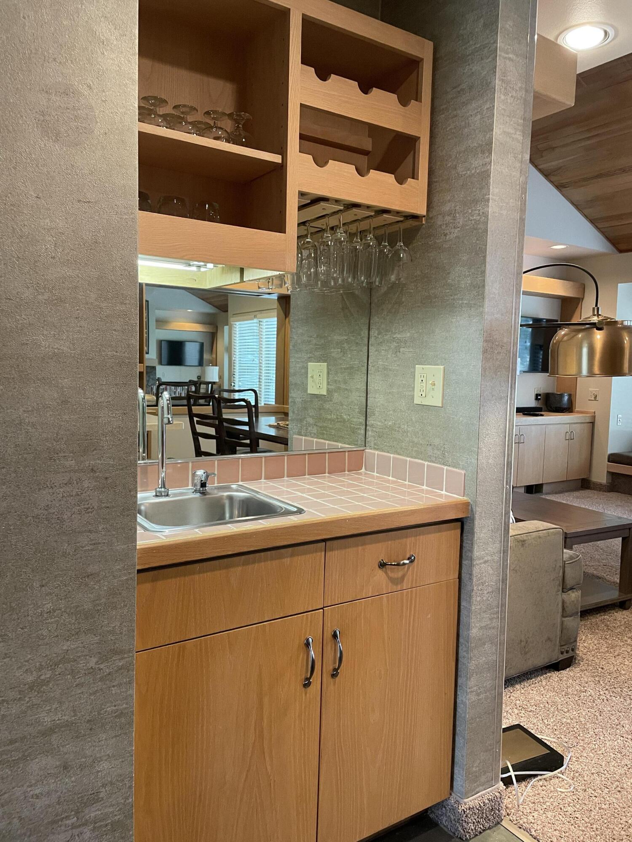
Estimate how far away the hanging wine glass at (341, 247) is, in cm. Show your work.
Opposite edges: (342, 215), (338, 288)
Real size ≈ 19.8 cm
Size in the image = sqrt((342 - 338)^2 + (288 - 215)^2) = 73 px
Focal length ≈ 630 px
Depth = focal length * real size / size in the image = 630 * 19.8 / 73 = 170.9 cm
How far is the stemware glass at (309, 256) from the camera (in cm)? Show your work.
Opposite edges: (308, 225), (308, 288)
Real size ≈ 18.5 cm
Size in the image = 288 - 225 = 63 px
Depth = focal length * real size / size in the image = 630 * 18.5 / 63 = 185.0 cm
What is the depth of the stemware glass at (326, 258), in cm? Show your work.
Opposite edges: (327, 218), (326, 290)
Real size ≈ 20.0 cm
Size in the image = sqrt((327 - 326)^2 + (290 - 218)^2) = 72 px
Depth = focal length * real size / size in the image = 630 * 20.0 / 72 = 175.0 cm
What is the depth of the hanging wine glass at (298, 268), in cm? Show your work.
Opposite edges: (298, 241), (296, 291)
Real size ≈ 14.9 cm
Size in the image = sqrt((298 - 296)^2 + (291 - 241)^2) = 50 px
Depth = focal length * real size / size in the image = 630 * 14.9 / 50 = 187.7 cm
